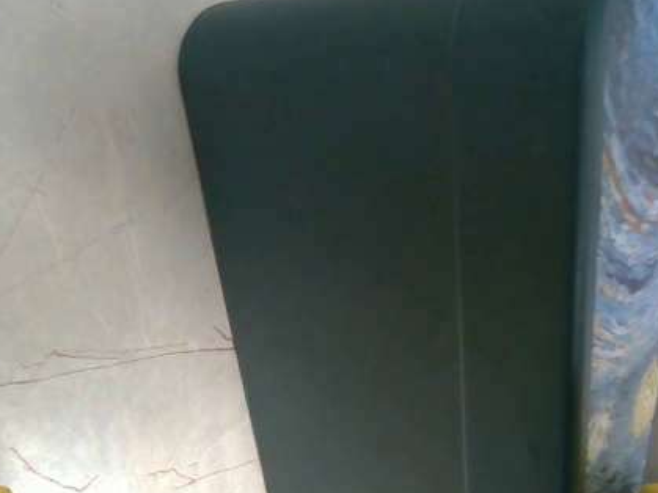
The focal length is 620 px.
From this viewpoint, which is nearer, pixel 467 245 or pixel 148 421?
pixel 467 245

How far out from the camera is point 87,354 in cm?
10.5

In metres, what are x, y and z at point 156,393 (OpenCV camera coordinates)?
(-0.033, 0.028, 0.116)

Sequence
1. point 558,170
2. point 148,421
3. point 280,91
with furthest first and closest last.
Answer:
point 148,421 → point 280,91 → point 558,170

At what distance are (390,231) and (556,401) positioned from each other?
3.0 centimetres

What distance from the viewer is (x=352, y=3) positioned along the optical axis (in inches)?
3.11

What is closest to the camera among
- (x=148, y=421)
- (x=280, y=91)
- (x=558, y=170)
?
(x=558, y=170)

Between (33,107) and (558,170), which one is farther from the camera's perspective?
(33,107)

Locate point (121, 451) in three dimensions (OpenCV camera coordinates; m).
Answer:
(-0.039, 0.038, 0.113)

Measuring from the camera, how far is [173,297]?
0.378 ft

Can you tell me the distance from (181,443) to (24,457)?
3.1cm

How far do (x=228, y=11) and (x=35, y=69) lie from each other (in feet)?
0.103

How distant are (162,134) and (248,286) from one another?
0.031m

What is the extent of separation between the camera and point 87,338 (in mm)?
104

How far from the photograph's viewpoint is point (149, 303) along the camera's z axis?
112mm

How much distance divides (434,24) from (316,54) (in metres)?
0.019

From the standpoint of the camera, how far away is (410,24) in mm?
71

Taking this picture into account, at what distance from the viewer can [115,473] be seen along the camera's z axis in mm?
112

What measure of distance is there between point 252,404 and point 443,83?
8.5cm

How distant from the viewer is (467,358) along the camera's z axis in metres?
0.080

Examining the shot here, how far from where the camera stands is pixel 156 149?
0.355 feet

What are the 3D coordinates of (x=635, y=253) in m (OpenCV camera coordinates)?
(0.036, 0.001, 0.073)
